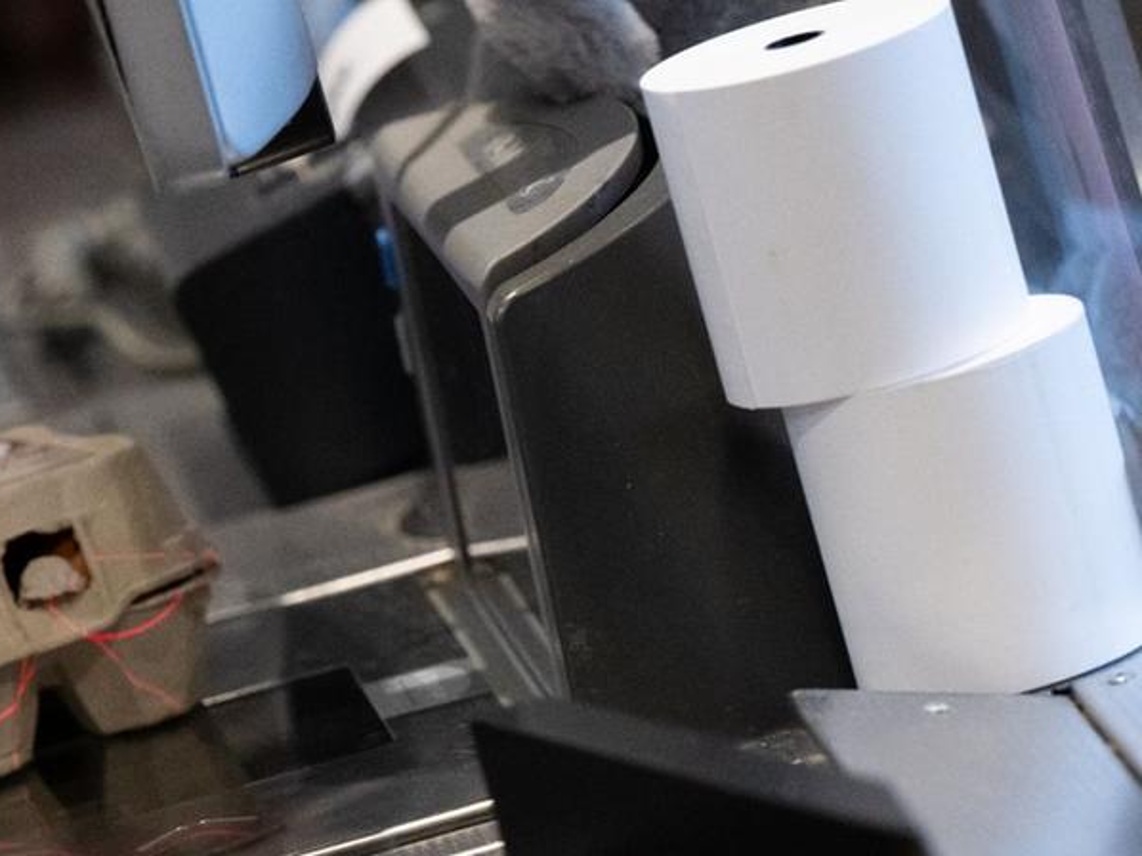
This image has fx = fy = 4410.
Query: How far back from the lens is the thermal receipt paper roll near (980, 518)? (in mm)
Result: 952 millimeters
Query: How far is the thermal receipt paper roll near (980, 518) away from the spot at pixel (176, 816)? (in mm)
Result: 196 millimeters
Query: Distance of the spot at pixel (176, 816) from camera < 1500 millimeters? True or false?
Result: True
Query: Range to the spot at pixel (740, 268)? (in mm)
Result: 939 millimeters
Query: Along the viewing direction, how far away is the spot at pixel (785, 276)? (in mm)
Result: 934 millimeters
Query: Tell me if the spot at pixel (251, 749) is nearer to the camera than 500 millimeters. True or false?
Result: False
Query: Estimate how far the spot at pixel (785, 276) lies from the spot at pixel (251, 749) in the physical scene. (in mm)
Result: 187 millimeters
